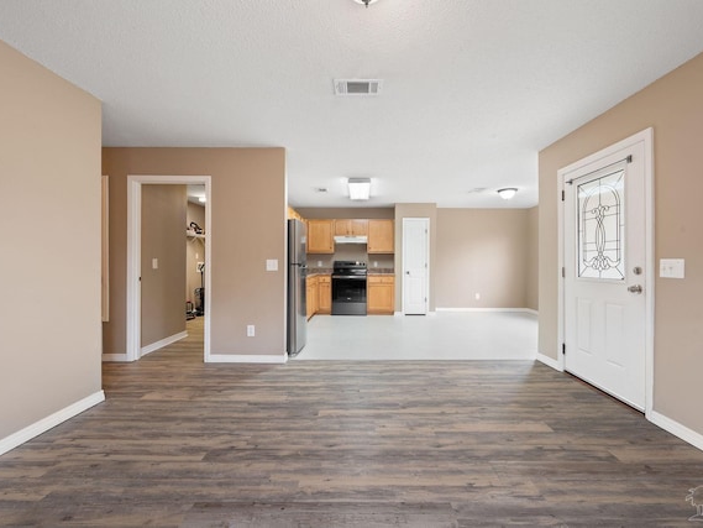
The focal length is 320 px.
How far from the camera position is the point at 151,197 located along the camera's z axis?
4.03 m

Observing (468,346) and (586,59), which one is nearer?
(586,59)

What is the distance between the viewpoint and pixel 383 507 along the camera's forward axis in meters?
1.44

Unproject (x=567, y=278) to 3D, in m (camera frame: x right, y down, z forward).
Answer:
(2.18, 0.15, 3.13)

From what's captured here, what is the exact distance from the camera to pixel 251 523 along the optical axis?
137cm

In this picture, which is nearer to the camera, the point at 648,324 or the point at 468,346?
the point at 648,324

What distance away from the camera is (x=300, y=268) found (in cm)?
403

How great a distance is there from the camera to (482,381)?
2952mm

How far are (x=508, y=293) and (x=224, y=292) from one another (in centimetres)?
645

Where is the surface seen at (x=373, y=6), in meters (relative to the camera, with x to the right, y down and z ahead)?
(0.12, -1.30, 1.61)

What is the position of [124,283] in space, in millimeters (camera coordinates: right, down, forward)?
(-2523, 219, 3608)

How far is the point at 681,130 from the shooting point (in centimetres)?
202

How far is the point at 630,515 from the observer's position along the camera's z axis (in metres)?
1.37

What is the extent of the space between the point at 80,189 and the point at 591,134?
4.25 meters

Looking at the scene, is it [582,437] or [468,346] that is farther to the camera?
[468,346]

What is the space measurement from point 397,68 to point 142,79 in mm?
1816

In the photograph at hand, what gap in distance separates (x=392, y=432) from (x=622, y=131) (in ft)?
9.50

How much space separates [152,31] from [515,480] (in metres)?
3.13

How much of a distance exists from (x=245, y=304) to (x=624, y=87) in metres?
3.87

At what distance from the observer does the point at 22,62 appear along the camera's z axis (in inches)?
80.9

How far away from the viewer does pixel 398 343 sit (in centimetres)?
447

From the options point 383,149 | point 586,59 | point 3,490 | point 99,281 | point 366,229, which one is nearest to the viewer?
point 3,490

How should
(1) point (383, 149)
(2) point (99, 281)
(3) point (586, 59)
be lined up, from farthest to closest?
(1) point (383, 149) > (2) point (99, 281) > (3) point (586, 59)
